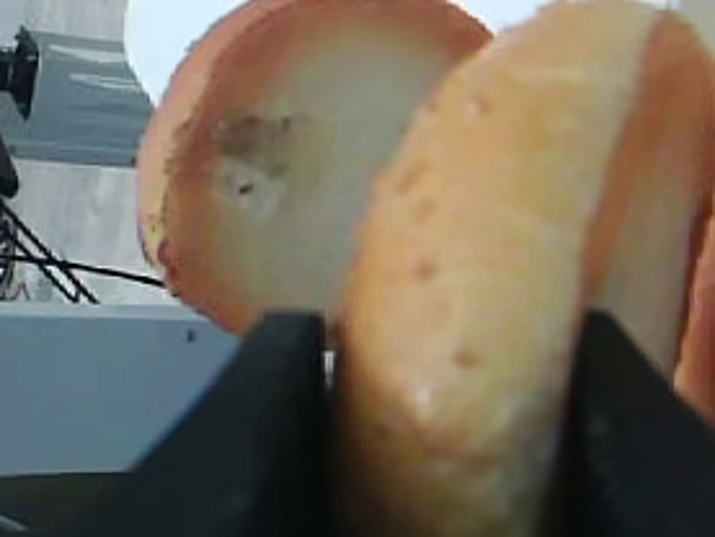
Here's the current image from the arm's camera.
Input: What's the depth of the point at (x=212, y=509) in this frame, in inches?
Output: 3.4
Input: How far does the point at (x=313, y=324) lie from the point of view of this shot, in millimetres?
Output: 116
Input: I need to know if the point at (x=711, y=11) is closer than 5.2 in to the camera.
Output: no
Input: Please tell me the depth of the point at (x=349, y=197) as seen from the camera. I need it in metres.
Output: 0.297
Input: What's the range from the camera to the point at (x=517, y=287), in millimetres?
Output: 98
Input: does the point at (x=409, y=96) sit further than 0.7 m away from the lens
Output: no
